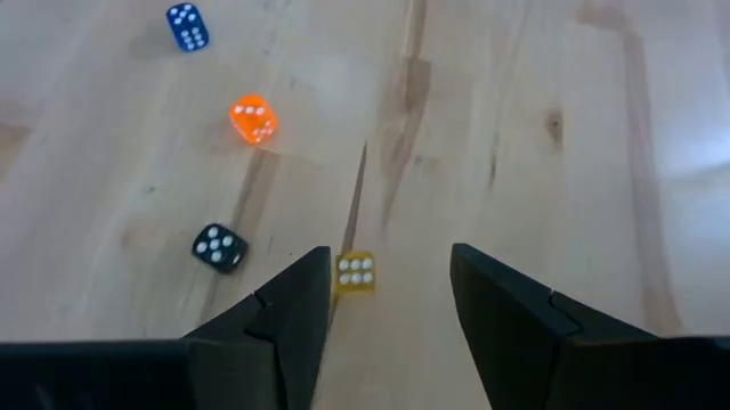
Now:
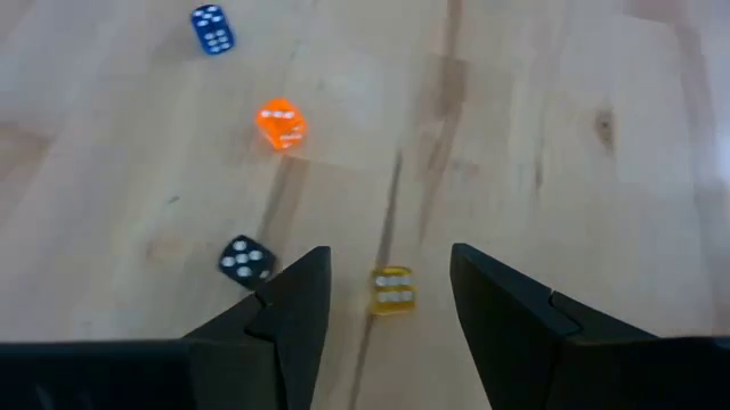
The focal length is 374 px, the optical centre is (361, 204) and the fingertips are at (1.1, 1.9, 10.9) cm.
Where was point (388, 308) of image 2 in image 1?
[350, 289]
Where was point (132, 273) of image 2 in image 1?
[109, 260]
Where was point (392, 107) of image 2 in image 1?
[359, 104]
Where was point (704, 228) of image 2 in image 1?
[639, 219]
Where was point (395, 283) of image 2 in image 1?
[357, 266]
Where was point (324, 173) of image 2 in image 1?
[294, 166]
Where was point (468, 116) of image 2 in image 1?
[430, 114]
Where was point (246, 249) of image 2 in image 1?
[219, 236]
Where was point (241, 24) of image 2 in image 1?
[215, 22]
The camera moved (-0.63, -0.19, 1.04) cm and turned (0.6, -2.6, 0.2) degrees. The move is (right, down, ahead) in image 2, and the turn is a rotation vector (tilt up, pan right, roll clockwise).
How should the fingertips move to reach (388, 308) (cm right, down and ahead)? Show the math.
Same point in image 1: (350, 289)
Lens distortion: small
Corrected for the turn = (350, 289) rotated by (-0.6, 2.6, -0.2) degrees = (367, 293)
Shift in x = 367 - 388 = -21 px
Pixels from centre = 367 - 361 = 6 px
Depth = (focal length * move right - pixels from centre * move ahead) / shift = (374 * (-0.63) - 6 * 1.04) / (-21) = (-235.62 - 6.24) / (-21) = -241.86 / (-21) = 11.5 cm
Right of the camera = (x - centre x) * depth / focal length = (388 - 361) * 11.5 / 374 = 0.8 cm
Down from the camera = (y - centre y) * depth / focal length = (308 - 204) * 11.5 / 374 = 3.2 cm
From the fingertips = (right, down, depth) - fingertips = (0.8, 3.2, 11.5) - (1.1, 1.9, 10.9) = (-0.3, 1.3, 0.6) cm
Between the fingers? maybe
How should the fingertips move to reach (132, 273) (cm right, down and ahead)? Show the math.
Same point in image 1: (109, 260)
Lens distortion: small
Corrected for the turn = (109, 260) rotated by (-0.6, 2.6, -0.2) degrees = (133, 263)
Shift in y = 263 - 273 = -10 px
Pixels from centre = 263 - 204 = 59 px
Depth = (focal length * move down - pixels from centre * move ahead) / shift = (374 * (-0.19) - 59 * 1.04) / (-10) = (-71.06 - 61.36) / (-10) = -132.42 / (-10) = 13.2 cm
Right of the camera = (x - centre x) * depth / focal length = (132 - 361) * 13.2 / 374 = -8.1 cm
Down from the camera = (y - centre y) * depth / focal length = (273 - 204) * 13.2 / 374 = 2.4 cm
From the fingertips = (right, down, depth) - fingertips = (-8.1, 2.4, 13.2) - (1.1, 1.9, 10.9) = (-9.2, 0.5, 2.3) cm
Between the fingers? no
